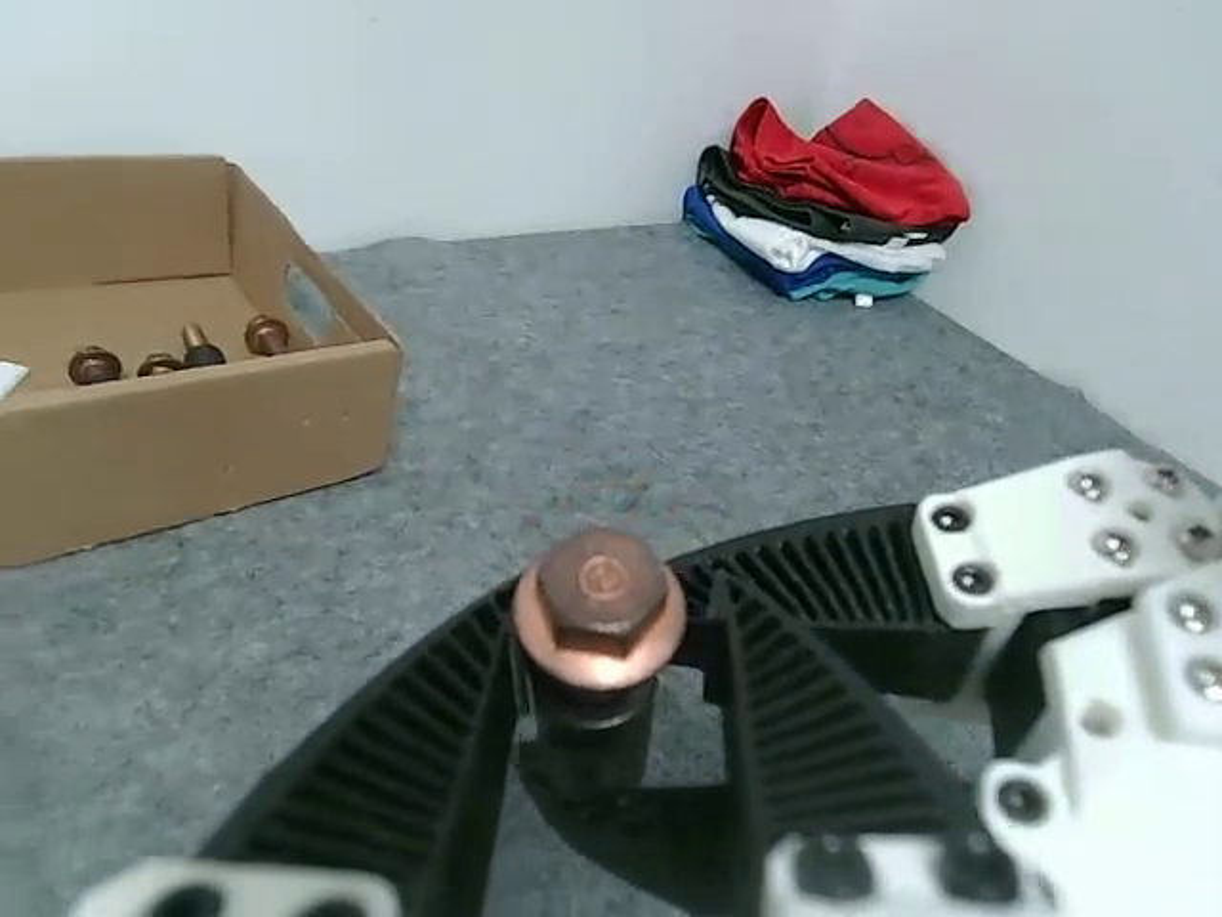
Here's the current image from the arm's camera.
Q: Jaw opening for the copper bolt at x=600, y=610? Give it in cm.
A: about 2.0 cm
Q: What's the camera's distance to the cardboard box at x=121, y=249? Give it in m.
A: about 0.436 m
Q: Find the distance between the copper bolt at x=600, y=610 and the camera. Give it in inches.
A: about 4.3 in
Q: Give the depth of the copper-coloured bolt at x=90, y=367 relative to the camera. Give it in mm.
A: about 369 mm
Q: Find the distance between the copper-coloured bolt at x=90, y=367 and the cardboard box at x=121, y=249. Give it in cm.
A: about 9.8 cm
